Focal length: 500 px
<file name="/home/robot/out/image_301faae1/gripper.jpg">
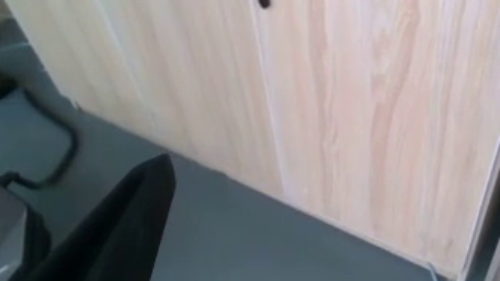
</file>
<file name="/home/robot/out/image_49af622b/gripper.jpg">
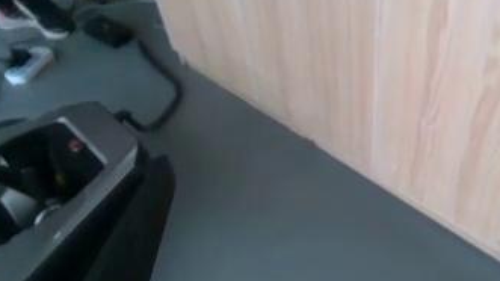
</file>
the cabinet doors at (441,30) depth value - 76.1 centimetres.
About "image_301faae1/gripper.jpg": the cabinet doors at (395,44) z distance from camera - 67.4 centimetres.
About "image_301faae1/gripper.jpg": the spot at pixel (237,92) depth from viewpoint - 95.4 centimetres.
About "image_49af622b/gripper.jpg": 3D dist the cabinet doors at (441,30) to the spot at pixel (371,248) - 49.5 centimetres.
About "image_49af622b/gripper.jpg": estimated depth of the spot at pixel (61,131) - 115.5 centimetres.
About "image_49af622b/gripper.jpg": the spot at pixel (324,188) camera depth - 116.3 centimetres.
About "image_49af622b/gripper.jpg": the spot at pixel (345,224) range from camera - 109.2 centimetres.
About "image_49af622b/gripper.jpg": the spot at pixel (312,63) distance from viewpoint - 104.5 centimetres.
